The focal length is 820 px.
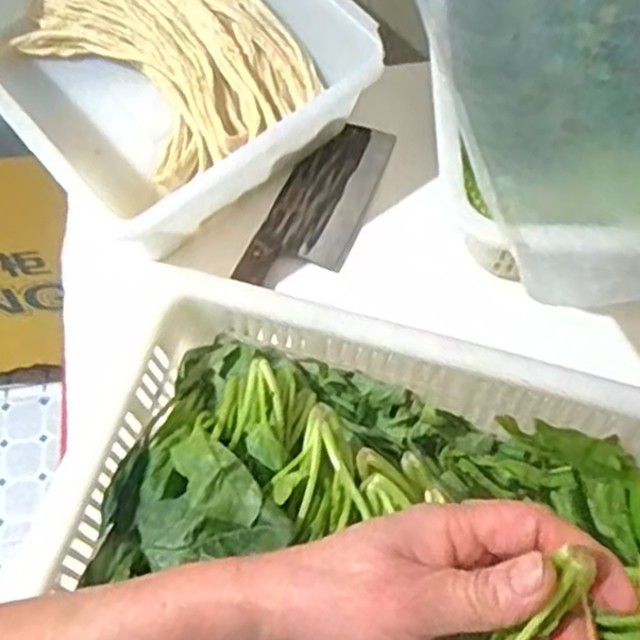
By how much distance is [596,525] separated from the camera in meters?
0.64

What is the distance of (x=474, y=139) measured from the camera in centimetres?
70.7

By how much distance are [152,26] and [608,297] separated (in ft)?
1.73

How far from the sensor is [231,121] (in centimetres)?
80.1

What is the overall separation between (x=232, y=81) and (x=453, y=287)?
302 mm

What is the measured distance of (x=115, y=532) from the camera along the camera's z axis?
1.871 feet

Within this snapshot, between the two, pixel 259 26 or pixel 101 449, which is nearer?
pixel 101 449

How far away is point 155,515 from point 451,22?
52.1 centimetres

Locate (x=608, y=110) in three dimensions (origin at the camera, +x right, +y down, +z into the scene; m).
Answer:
(0.259, -0.189, 0.744)

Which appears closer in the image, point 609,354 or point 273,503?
point 273,503

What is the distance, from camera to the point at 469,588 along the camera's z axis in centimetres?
31.3

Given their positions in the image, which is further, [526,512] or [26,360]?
[26,360]

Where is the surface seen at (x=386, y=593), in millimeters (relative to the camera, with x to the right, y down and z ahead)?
(25, 103, 313)

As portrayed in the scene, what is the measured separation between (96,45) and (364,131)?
0.30 m

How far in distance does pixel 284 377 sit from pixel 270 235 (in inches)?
8.29

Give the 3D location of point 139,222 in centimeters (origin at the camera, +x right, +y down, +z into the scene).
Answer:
(-15.0, -8.1, 67.0)

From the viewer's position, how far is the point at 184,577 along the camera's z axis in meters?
0.35

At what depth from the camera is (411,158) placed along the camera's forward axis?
33.36 inches

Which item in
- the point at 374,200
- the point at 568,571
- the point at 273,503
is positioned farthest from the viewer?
the point at 374,200

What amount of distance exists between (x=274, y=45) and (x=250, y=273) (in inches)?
9.62

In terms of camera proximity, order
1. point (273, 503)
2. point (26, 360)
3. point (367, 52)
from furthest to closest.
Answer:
point (26, 360)
point (367, 52)
point (273, 503)

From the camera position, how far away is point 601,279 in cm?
63.3

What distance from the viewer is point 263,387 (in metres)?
0.60
